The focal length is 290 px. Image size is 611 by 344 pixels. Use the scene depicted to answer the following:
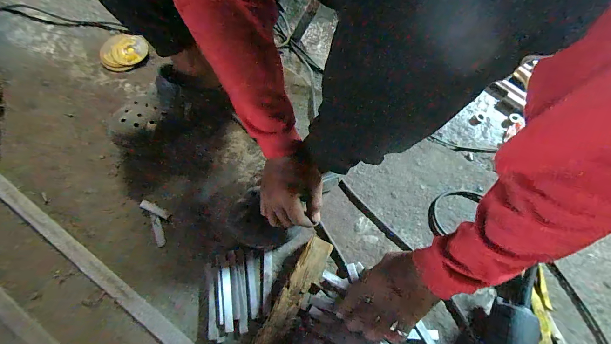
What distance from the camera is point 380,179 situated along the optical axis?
0.533 meters

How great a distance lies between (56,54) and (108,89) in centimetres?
14.5

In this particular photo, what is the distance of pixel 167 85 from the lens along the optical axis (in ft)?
1.542

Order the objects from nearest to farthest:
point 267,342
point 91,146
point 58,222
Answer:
point 267,342 < point 58,222 < point 91,146

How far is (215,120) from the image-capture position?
51.9 cm

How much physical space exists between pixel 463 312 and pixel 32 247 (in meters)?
0.682

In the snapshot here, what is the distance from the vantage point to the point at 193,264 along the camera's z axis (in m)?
0.457

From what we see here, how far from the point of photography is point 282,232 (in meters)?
0.474

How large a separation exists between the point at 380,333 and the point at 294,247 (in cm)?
17.4

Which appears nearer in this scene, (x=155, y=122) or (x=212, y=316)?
(x=212, y=316)

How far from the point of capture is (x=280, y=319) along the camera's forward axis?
40.1 cm

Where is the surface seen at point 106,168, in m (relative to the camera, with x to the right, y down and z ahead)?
(-0.350, -0.005, 0.502)

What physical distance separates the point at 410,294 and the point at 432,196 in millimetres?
215

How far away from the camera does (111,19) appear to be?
0.597m

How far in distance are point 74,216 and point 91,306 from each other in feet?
0.477

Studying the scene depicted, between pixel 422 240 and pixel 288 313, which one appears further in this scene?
pixel 422 240

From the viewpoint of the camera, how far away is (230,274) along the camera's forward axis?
0.445 m

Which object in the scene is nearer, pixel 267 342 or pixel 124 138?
pixel 267 342

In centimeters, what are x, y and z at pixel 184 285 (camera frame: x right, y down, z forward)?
(-18.9, 17.6, 44.5)

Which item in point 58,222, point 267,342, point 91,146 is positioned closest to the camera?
point 267,342

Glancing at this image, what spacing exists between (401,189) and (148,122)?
45.5 centimetres

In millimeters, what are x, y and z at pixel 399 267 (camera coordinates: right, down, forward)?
(128, 130, 389)

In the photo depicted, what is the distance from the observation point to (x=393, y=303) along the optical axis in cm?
37.7
